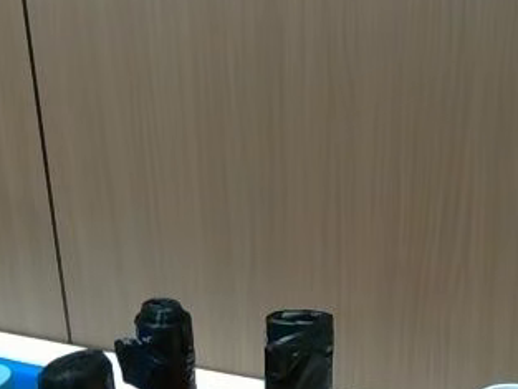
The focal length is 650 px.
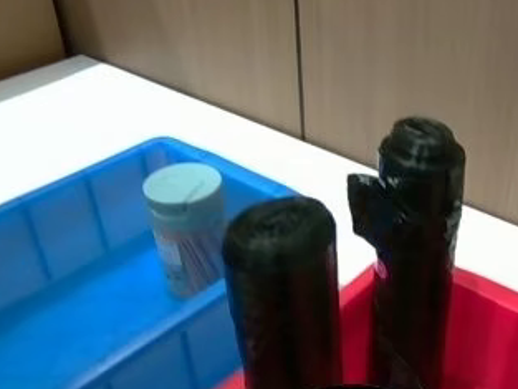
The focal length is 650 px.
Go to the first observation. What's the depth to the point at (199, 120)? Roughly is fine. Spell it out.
sixty-three centimetres
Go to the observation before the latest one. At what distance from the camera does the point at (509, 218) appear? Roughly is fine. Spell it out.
fifty-three centimetres
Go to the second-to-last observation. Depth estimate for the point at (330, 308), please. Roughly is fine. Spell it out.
sixty-two centimetres
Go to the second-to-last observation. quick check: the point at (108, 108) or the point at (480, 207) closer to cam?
the point at (480, 207)
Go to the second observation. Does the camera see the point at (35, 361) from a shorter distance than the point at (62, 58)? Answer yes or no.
yes
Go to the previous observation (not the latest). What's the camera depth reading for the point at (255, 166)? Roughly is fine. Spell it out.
sixty-two centimetres
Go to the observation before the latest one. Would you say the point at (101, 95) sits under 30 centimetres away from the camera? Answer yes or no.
no
